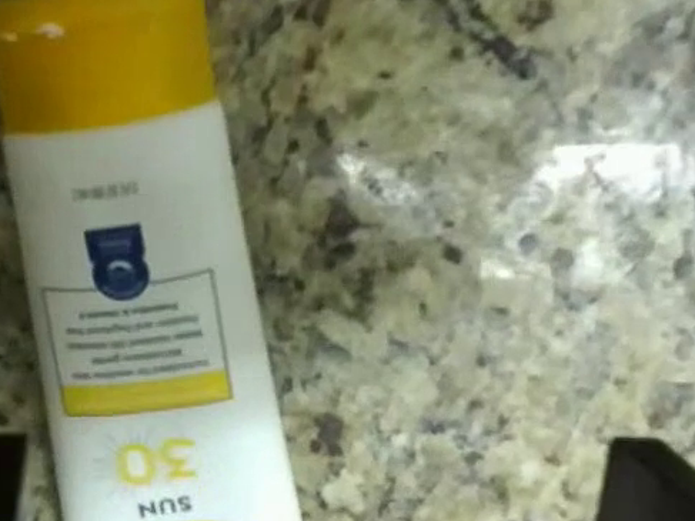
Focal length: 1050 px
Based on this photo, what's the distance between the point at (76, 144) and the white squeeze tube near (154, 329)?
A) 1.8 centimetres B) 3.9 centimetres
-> B)
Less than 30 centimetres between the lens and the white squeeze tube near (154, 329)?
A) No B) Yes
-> B)
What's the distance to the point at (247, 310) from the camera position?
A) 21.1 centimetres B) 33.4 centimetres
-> A)
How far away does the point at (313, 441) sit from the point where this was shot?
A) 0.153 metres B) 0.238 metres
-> B)
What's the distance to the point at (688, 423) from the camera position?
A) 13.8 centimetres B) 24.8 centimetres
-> B)
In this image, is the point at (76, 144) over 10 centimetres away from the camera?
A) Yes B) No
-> A)
